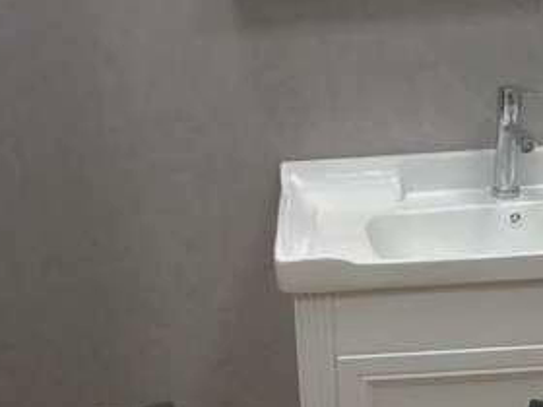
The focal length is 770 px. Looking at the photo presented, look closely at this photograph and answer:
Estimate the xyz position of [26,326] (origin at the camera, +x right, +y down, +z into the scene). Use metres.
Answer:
(-0.477, 0.242, 1.505)

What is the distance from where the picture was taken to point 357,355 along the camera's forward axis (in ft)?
3.24

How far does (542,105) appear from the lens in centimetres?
135.3

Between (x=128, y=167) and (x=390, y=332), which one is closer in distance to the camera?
(x=390, y=332)

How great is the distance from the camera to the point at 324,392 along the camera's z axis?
1005 millimetres

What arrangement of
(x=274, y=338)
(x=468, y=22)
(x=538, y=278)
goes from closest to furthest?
(x=538, y=278)
(x=468, y=22)
(x=274, y=338)

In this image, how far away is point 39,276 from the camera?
4.844 ft

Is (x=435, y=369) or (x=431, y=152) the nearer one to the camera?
(x=435, y=369)

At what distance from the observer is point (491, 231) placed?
4.197ft

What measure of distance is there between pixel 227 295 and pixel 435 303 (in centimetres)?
59.0

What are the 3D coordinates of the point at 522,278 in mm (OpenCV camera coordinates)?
(316, 94, 938)

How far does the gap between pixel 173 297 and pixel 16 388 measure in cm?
38.3

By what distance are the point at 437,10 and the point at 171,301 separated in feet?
2.38

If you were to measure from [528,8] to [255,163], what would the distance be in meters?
0.55

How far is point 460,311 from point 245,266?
1.876ft

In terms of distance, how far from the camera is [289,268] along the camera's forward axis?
95.9 centimetres

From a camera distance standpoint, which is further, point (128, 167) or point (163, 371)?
point (163, 371)

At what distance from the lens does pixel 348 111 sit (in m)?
1.37

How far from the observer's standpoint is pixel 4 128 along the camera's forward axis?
4.600 feet

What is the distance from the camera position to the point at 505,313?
3.152 feet

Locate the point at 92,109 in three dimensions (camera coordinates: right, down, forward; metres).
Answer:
(-0.317, -0.166, 1.387)

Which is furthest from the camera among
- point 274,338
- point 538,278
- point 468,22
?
point 274,338

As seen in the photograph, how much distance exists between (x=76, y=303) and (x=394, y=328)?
742 mm
